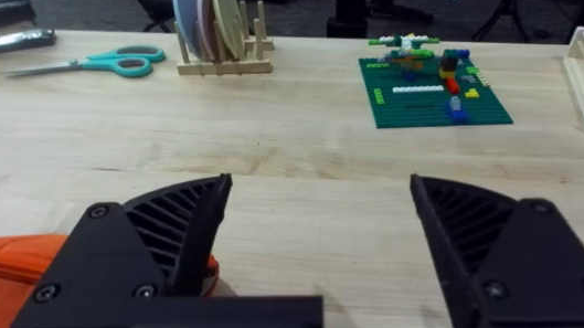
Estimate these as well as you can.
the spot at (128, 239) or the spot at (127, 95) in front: the spot at (128, 239)
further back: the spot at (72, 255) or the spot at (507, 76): the spot at (507, 76)
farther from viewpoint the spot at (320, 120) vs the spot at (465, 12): the spot at (465, 12)
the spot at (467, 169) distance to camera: 40.4cm
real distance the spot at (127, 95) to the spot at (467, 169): 41.9cm
